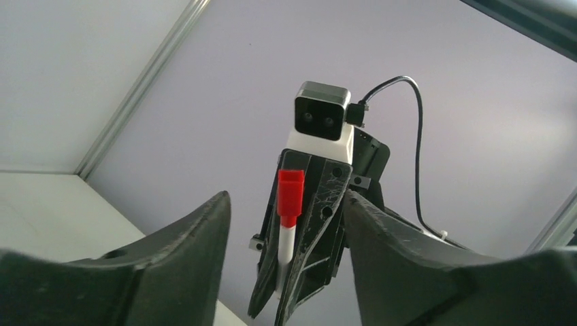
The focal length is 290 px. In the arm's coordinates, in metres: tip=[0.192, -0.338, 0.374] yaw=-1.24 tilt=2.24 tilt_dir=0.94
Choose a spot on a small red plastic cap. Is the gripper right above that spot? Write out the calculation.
Small red plastic cap: pixel (291, 176)
Where the gripper would land: (286, 198)
Gap right in the picture ≈ -0.004 m
Gap up in the picture ≈ 0.004 m
Picture right, in the arm's axes = (cos(yaw), sin(yaw)) = (cos(-1.24), sin(-1.24)) = (0.325, -0.946)
Picture up, in the arm's axes = (-sin(yaw), cos(yaw)) = (0.946, 0.325)
Move = gap right × picture right + gap up × picture up = -0.004 × (0.325, -0.946) + 0.004 × (0.946, 0.325) = (0.002, 0.005) m
New position = tip + move = (0.192, -0.338) + (0.002, 0.005) = (0.194, -0.333) m
Length of the move = √(0.002² + 0.005²) = 0.005 m
Lined up (within 0.02 m)? 0.005 < 0.02, so yes
